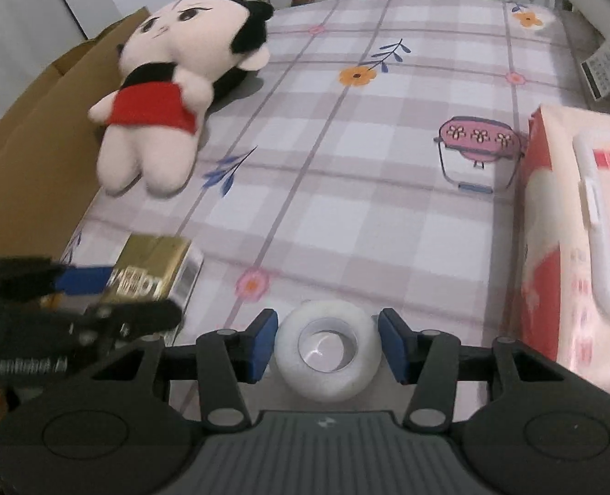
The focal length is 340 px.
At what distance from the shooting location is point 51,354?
95 mm

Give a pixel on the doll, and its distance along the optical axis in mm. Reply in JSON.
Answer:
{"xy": [156, 109], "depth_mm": 235}

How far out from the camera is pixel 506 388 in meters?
0.060

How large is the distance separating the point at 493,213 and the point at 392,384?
114 millimetres

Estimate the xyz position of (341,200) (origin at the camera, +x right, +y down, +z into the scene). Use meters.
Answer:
(0.022, -0.029, 0.212)

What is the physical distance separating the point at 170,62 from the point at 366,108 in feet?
0.547

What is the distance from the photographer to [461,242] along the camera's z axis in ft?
0.576

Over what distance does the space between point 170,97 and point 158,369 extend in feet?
0.749

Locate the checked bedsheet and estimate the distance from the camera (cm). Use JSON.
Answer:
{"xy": [367, 178], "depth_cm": 21.6}

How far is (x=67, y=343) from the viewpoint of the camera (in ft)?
0.337

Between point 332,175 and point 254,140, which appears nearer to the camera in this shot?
point 332,175

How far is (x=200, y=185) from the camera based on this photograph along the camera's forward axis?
257mm

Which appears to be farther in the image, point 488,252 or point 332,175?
point 332,175

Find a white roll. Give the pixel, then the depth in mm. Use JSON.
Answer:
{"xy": [326, 382], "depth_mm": 123}

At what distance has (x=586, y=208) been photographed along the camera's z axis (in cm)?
11.5

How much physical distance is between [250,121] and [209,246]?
0.126 metres

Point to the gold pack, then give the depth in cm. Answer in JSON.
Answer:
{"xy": [156, 269], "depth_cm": 18.5}

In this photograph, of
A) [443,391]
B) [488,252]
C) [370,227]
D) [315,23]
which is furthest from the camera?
[315,23]

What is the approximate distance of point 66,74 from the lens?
24.5cm

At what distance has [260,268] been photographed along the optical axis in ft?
0.666

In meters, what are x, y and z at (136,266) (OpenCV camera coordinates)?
(-0.102, 0.011, 0.190)
